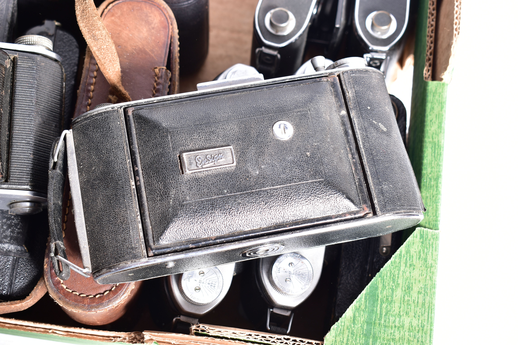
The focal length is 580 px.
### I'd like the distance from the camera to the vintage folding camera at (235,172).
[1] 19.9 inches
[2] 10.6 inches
2

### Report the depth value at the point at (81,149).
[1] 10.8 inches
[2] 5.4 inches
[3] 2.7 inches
1

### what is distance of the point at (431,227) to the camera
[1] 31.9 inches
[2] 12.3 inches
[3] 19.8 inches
2

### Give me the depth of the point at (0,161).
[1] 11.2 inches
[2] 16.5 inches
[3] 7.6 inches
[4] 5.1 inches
1

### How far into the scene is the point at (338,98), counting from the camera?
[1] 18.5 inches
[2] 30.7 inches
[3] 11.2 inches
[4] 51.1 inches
3

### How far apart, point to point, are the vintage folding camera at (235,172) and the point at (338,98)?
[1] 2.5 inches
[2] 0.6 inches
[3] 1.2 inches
1

